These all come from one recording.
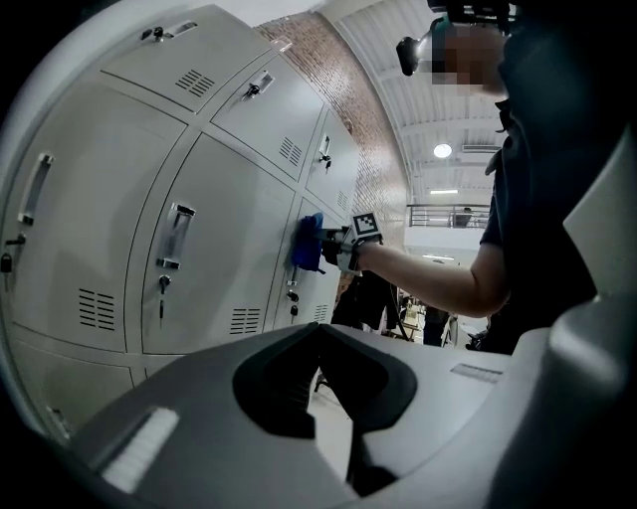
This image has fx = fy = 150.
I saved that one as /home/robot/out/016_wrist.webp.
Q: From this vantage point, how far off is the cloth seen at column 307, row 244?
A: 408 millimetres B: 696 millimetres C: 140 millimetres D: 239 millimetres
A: A
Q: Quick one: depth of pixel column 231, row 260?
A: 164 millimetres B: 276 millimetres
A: B
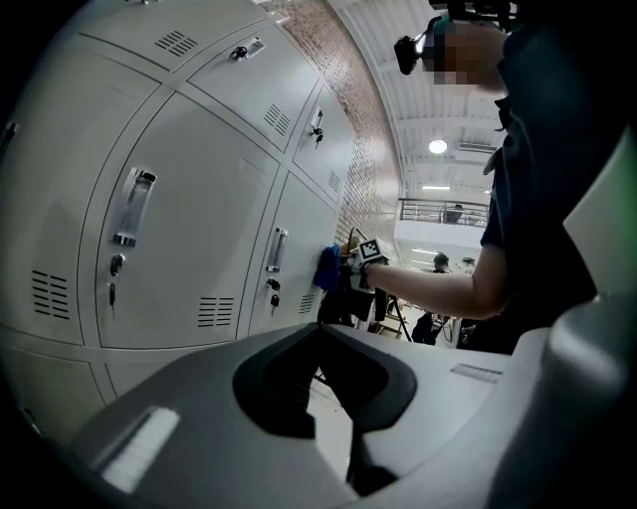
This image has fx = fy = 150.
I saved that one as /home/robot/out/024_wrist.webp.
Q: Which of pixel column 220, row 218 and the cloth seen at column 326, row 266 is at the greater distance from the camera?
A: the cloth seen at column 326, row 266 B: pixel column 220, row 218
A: A
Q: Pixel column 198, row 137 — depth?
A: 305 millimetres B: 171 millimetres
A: B
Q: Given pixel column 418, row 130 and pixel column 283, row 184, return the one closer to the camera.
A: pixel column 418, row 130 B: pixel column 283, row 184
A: B
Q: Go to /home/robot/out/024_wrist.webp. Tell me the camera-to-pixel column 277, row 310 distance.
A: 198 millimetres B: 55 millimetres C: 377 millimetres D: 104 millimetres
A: C
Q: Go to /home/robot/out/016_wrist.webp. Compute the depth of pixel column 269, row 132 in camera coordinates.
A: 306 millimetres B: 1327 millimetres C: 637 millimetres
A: A
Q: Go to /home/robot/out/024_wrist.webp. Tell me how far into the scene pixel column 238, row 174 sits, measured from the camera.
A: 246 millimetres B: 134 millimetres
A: A
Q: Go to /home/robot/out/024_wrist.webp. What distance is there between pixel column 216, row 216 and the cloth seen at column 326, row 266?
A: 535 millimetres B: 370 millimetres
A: B
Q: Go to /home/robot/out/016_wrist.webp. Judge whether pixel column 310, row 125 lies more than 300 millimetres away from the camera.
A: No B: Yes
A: B
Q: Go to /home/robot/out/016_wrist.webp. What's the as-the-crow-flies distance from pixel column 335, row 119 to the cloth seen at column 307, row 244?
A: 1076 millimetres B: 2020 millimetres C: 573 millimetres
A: C
